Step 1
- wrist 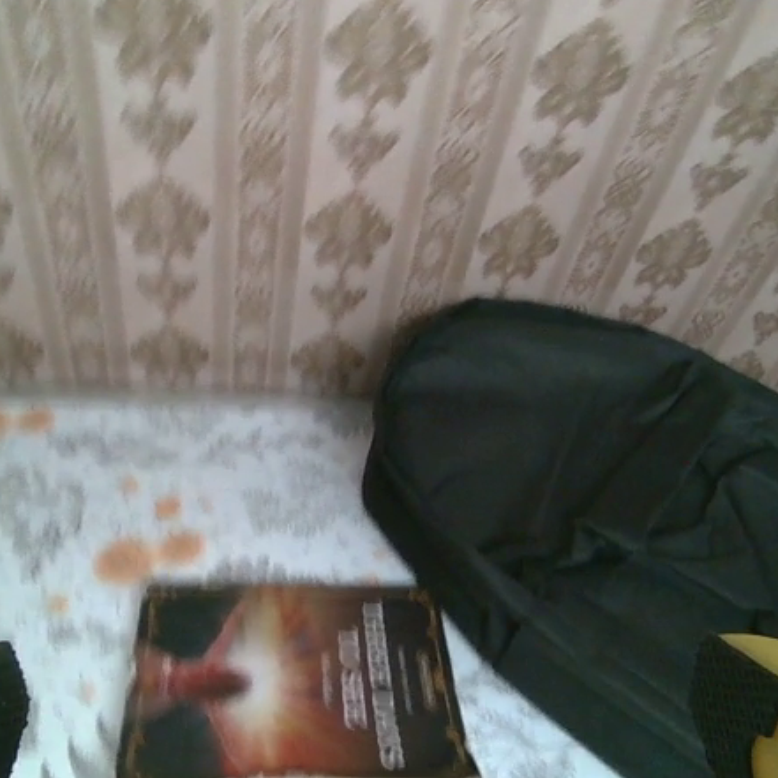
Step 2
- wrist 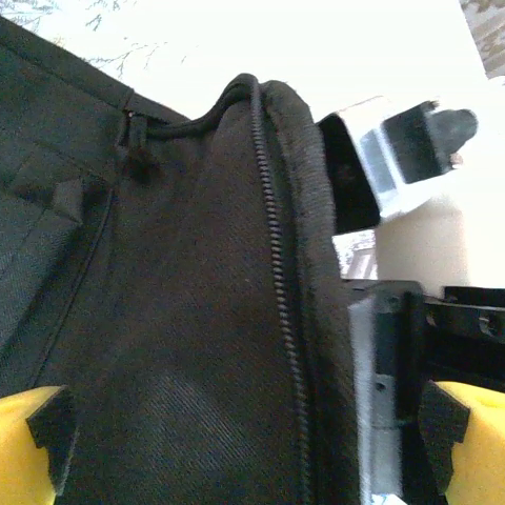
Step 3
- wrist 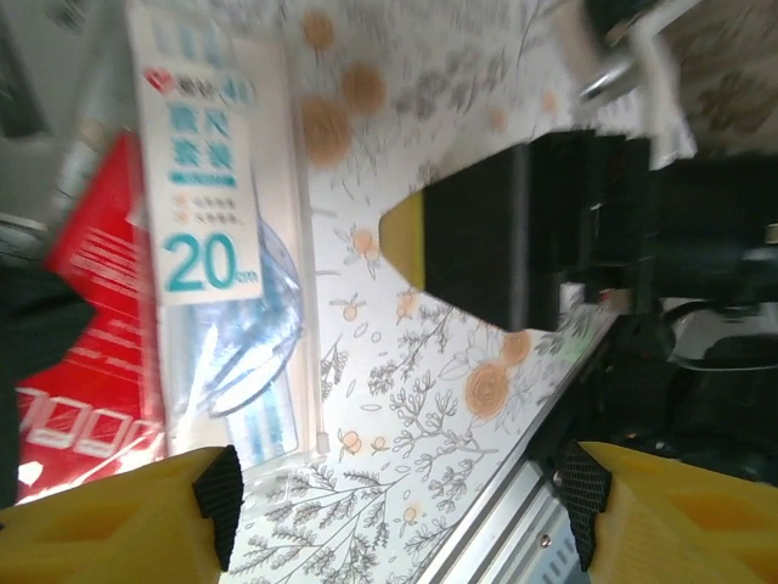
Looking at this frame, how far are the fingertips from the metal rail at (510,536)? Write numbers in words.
Three hundred two millimetres.
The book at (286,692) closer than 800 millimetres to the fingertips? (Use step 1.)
Yes.
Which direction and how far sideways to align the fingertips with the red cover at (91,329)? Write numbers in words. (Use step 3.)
One hundred twenty-seven millimetres left.
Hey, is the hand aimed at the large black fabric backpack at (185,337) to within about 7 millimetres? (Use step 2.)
No.
